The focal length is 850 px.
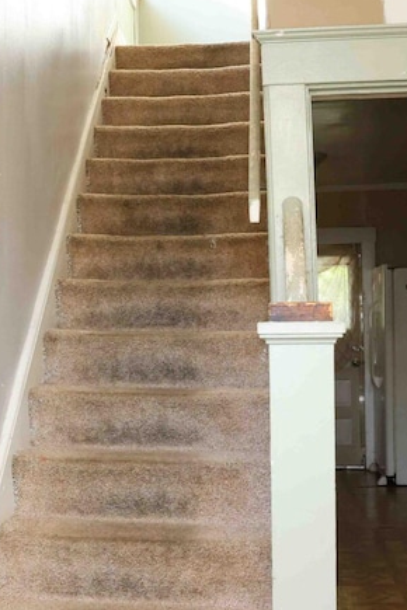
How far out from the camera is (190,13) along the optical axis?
20.9 feet

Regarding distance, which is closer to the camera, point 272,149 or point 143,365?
point 272,149

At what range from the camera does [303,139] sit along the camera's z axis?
260 cm

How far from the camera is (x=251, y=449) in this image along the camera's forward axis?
2879 mm

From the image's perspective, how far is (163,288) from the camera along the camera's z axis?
3.47 meters

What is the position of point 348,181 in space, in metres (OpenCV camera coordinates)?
(1.08, -0.93, 6.43)

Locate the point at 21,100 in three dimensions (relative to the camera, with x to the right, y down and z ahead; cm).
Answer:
(-64, -72, 294)

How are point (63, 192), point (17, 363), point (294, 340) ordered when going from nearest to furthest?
point (294, 340), point (17, 363), point (63, 192)

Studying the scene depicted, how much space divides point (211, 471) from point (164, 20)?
4.53 m

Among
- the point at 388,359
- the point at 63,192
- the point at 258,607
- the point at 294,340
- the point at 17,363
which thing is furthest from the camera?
the point at 388,359

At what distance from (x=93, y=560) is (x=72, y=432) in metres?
0.56

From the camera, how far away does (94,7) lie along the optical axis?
4573 mm

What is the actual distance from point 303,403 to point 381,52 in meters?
1.21

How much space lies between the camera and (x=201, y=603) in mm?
2444

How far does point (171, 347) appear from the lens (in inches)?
126

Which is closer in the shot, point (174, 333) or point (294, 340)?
point (294, 340)

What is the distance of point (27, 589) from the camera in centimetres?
250

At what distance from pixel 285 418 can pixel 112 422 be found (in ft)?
3.72

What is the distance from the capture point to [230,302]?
336 cm

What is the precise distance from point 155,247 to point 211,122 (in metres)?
1.14

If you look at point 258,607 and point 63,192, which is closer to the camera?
point 258,607

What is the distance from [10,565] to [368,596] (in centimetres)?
187

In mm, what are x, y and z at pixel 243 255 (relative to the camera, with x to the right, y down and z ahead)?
(166, -207, 3595)
